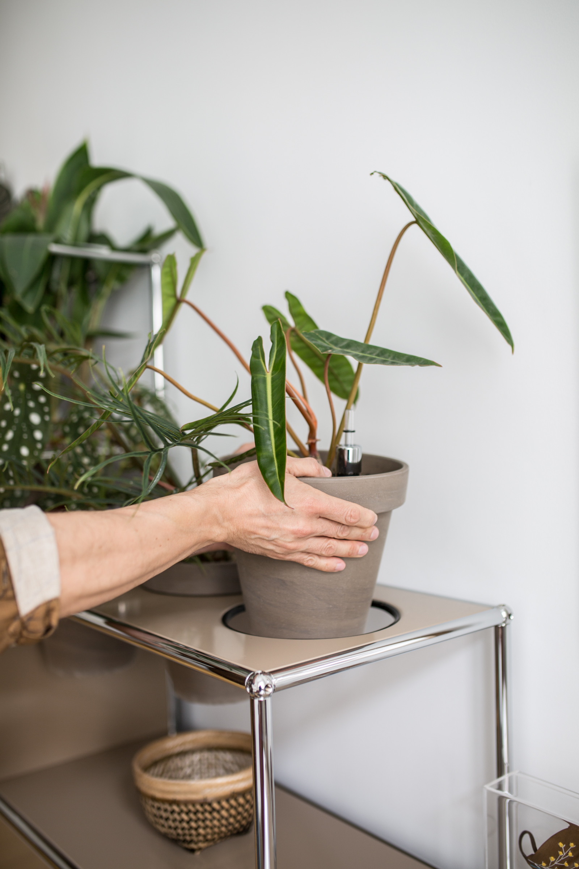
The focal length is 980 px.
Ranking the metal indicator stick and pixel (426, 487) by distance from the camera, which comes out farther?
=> Pixel (426, 487) is further.
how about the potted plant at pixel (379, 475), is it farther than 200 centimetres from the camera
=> no
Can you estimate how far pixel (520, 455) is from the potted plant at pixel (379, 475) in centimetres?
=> Close to 18.7 centimetres.
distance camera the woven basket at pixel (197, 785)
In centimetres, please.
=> Depth: 110.3 centimetres.
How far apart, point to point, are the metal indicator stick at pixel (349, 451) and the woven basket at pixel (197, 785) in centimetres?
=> roughly 43.3 centimetres
